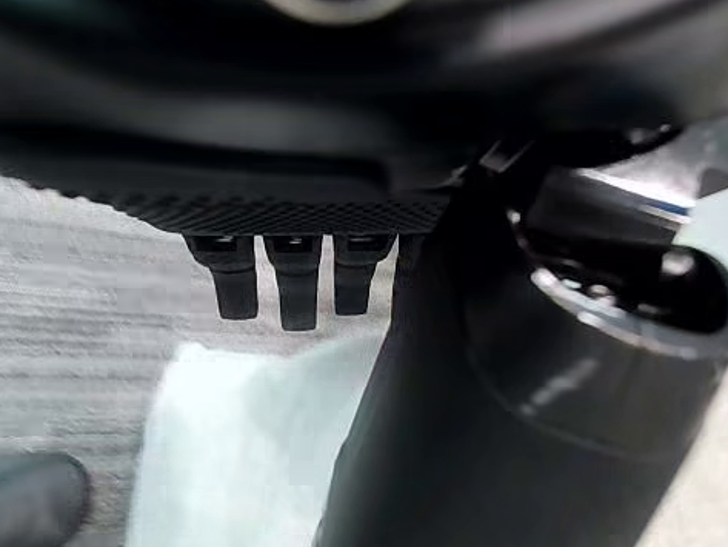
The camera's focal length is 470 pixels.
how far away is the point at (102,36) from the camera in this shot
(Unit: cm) That's 5.0 centimeters.
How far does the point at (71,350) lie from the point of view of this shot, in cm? Looks like 44.7 centimeters.
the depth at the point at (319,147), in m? Maybe 0.062 meters.
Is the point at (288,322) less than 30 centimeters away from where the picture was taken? Yes
